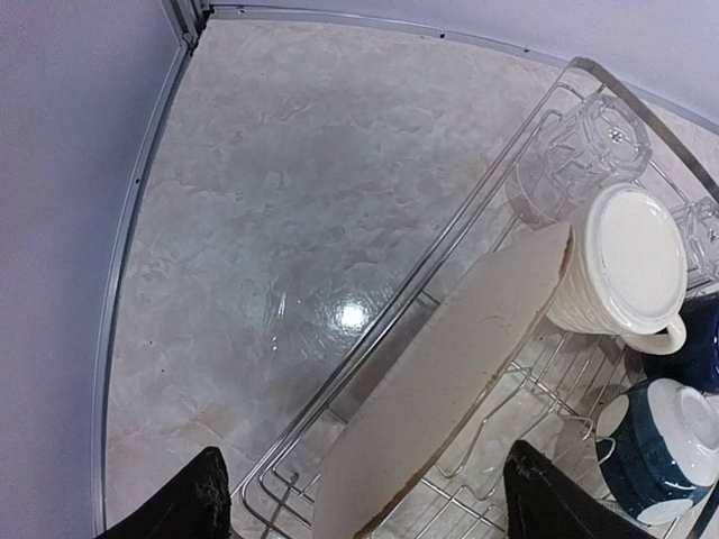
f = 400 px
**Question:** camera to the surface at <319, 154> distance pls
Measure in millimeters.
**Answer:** 328 mm

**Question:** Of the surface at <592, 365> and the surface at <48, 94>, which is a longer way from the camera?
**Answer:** the surface at <592, 365>

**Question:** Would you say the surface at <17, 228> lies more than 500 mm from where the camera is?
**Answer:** no

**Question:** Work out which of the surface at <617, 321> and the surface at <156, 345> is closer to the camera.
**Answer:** the surface at <617, 321>

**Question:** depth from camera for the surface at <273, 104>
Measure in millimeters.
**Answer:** 336 mm

